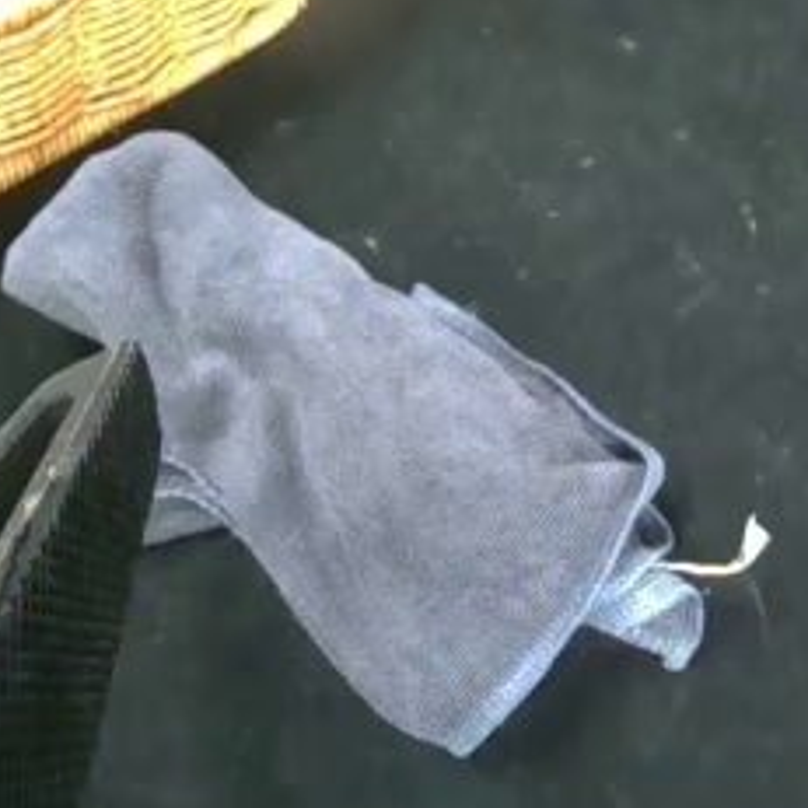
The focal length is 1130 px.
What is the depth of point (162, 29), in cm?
31.1
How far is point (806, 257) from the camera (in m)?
0.36
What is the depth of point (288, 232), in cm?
29.3
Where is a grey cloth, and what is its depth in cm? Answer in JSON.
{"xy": [428, 491], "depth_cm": 25.8}
